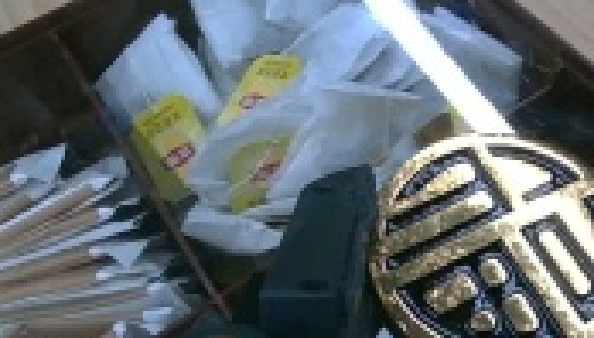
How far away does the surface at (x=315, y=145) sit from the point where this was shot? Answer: Approx. 235 millimetres.
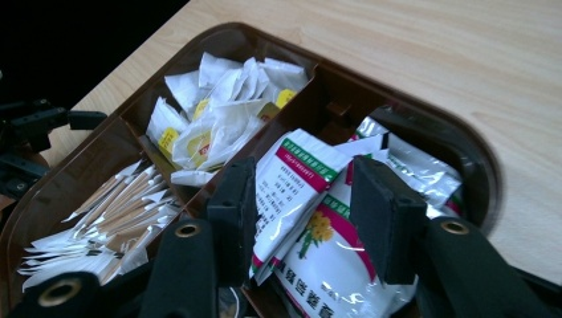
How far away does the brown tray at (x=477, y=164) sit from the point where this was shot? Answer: Approx. 124 millimetres.
